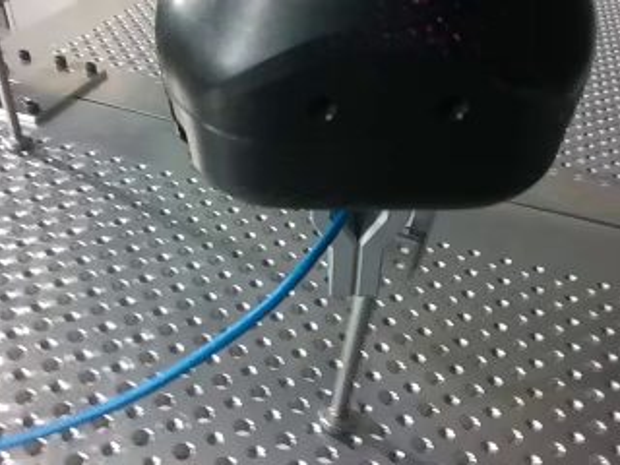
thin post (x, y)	(349,365)
